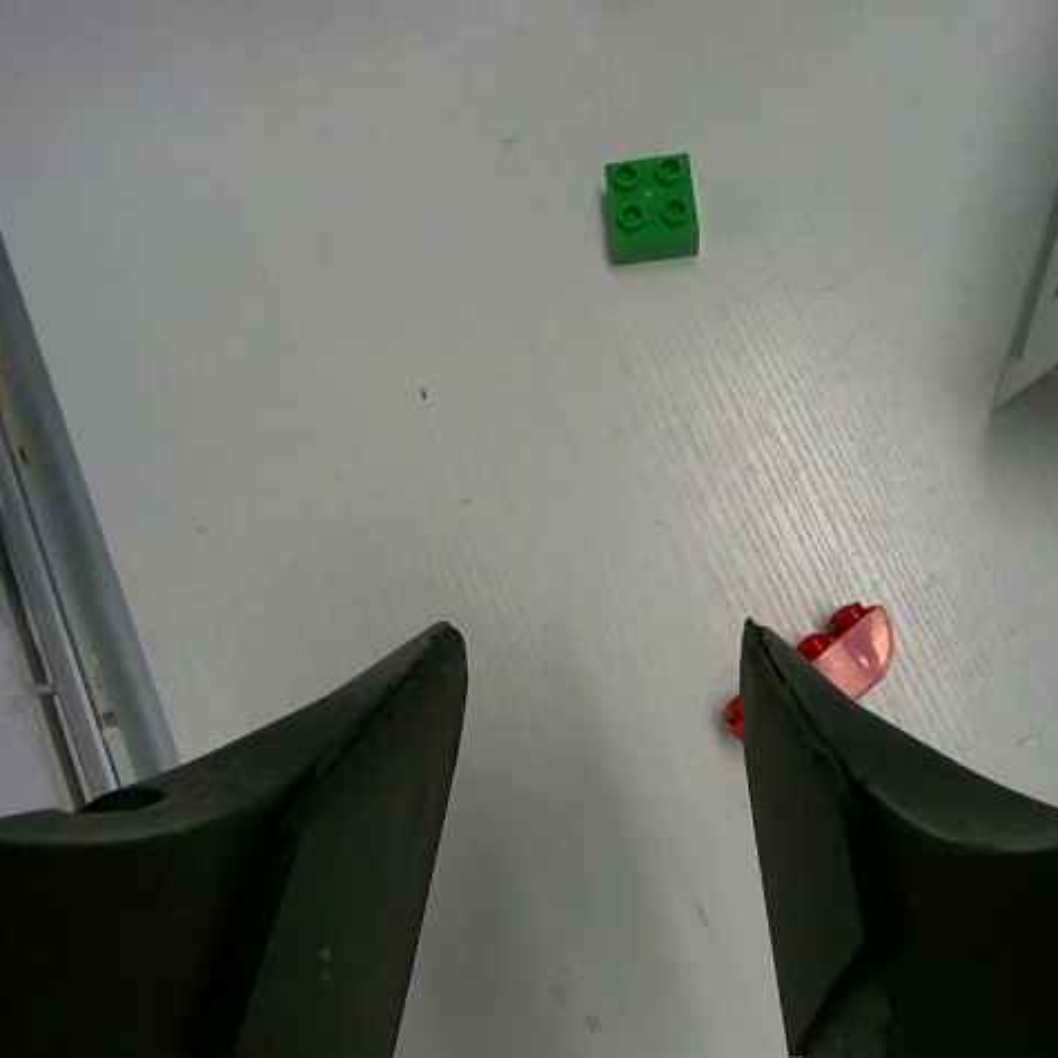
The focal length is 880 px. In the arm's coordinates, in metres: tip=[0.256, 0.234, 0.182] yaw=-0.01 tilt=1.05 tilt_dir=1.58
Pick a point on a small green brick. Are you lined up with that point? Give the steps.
Small green brick: at (653, 223)
Where the gripper would land, going straight down: (633, 669)
Gap right in the image ≈ 0.006 m
Gap up in the image ≈ 0.161 m
Image right, in the arm's axes = (cos(yaw), sin(yaw)) = (cos(-0.01), sin(-0.01)) = (1.000, -0.010)
Image up, in the arm's axes = (-sin(yaw), cos(yaw)) = (0.010, 1.000)
Move = gap right × image right + gap up × image up = 0.006 × (1.000, -0.010) + 0.161 × (0.010, 1.000) = (0.008, 0.161) m
Target = tip + move = (0.256, 0.234) + (0.008, 0.161) = (0.264, 0.395) m
Length of the move = √(0.008² + 0.161²) = 0.161 m
Lined up (within 0.02 m)? 0.161 ≥ 0.02, so no
